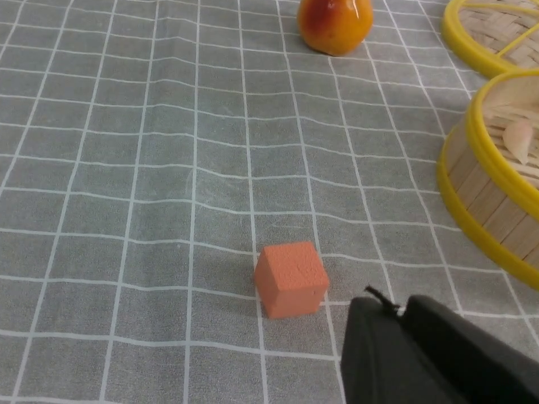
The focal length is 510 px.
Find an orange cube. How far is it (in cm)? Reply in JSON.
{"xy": [291, 277], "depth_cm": 32.4}
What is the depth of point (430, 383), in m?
0.09
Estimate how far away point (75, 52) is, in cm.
52.1
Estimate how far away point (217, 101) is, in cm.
49.0
